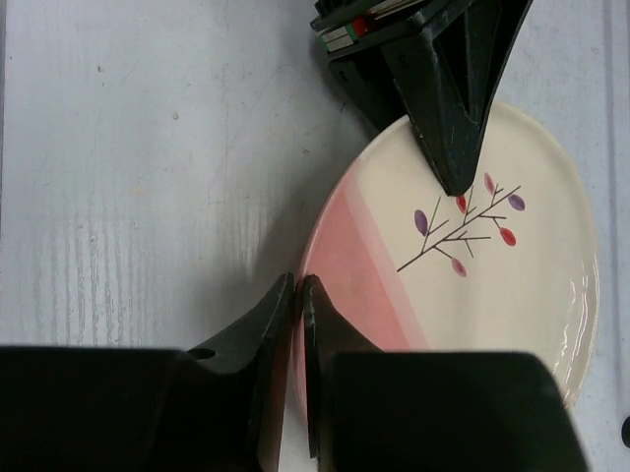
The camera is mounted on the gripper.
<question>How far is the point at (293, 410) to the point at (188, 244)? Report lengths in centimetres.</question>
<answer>Around 9.8 centimetres, point to point.</answer>
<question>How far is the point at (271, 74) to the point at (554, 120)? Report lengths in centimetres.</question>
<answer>Around 19.4 centimetres, point to point.</answer>
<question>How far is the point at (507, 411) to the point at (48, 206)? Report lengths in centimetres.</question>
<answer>Around 19.0 centimetres, point to point.</answer>
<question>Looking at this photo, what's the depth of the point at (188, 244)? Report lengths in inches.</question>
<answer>Around 7.2 inches.</answer>
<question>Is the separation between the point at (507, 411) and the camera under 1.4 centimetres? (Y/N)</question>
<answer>N</answer>
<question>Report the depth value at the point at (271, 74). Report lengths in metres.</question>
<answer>I'd estimate 0.199 metres.</answer>
